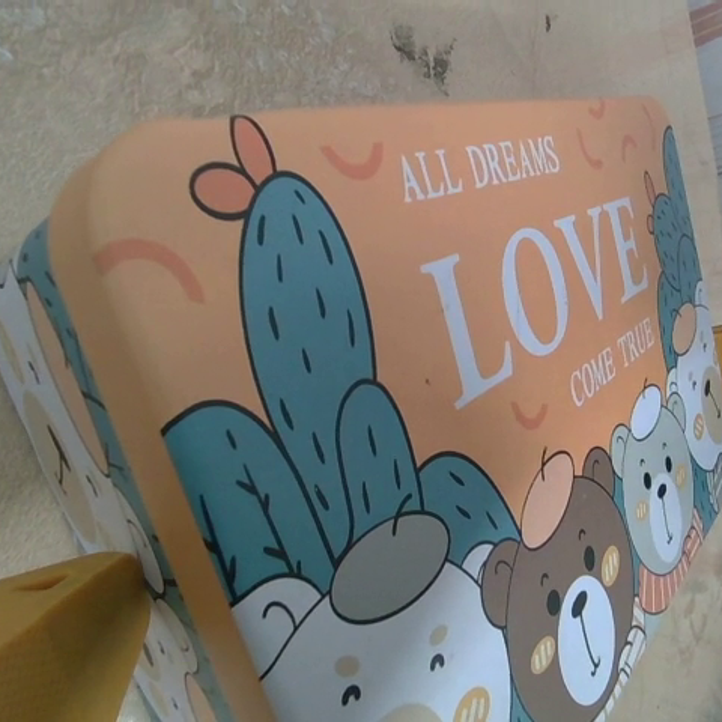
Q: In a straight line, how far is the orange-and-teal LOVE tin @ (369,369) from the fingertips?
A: Around 36 mm to the orange-and-teal LOVE tin @ (369,369).
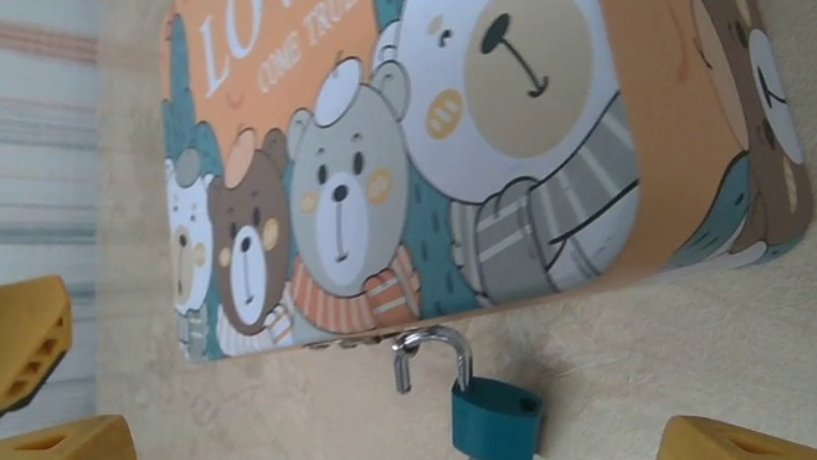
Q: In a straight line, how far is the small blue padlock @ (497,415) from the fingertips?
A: Around 71 mm to the small blue padlock @ (497,415).
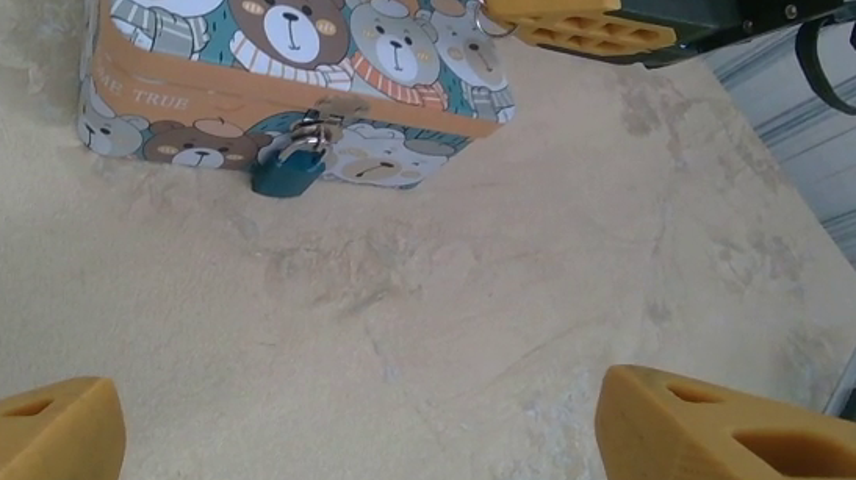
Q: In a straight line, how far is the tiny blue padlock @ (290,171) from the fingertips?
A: Around 171 mm to the tiny blue padlock @ (290,171).
